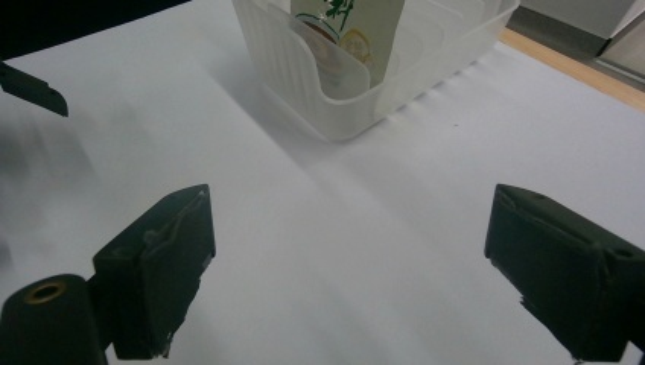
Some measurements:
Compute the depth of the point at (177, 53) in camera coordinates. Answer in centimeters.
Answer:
35
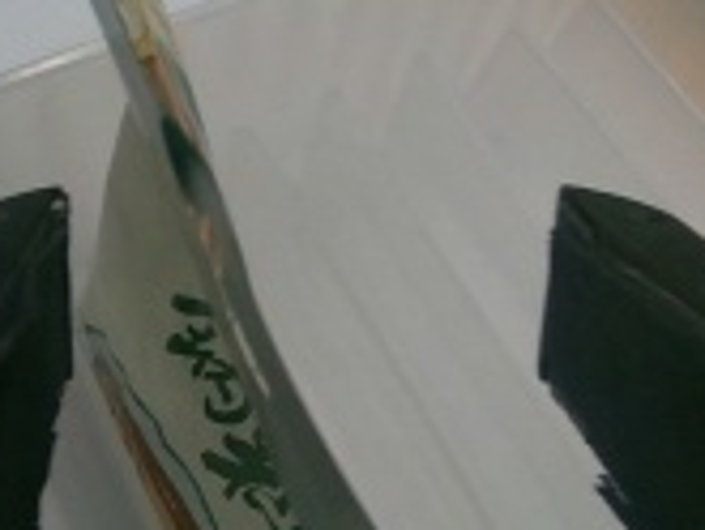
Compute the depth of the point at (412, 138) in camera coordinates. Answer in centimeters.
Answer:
26
